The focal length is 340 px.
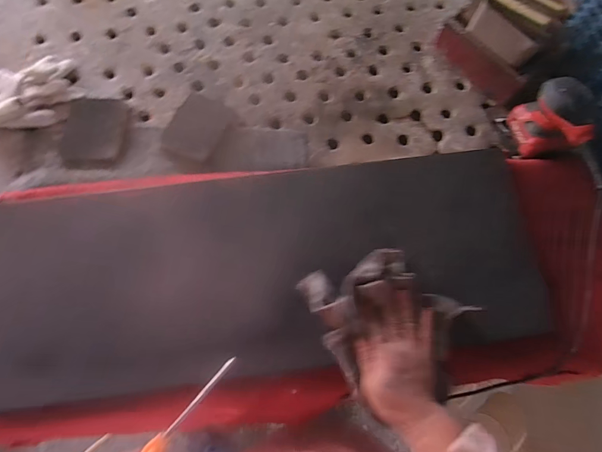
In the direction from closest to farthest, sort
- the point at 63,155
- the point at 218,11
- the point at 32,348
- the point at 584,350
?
the point at 584,350 < the point at 32,348 < the point at 63,155 < the point at 218,11

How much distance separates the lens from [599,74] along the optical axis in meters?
0.554

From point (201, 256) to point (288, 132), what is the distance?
12.56 inches

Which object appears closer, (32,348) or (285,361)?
(32,348)

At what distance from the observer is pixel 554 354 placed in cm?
49.1

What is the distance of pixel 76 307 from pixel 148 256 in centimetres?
14.0

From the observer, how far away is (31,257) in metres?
0.545

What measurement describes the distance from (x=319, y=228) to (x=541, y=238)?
0.410 m

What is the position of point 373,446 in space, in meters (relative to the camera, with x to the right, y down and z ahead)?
(0.140, 0.420, 0.659)

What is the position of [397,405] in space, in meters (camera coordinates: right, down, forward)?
(0.118, 0.218, 0.416)

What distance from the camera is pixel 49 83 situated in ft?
2.150

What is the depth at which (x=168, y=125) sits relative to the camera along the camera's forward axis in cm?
64.6

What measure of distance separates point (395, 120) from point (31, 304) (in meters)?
0.694

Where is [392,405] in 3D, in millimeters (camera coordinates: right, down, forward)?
(114, 219, 420)

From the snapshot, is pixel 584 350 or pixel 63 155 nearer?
pixel 584 350

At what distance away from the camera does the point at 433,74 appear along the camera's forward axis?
0.665m

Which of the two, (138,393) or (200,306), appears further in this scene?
(200,306)

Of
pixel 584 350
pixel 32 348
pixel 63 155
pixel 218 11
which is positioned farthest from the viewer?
pixel 218 11

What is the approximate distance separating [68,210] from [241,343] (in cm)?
40.2

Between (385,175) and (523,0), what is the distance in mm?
368

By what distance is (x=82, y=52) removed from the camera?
69.0cm

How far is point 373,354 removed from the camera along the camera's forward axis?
1.485 feet

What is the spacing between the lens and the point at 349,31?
0.700 m
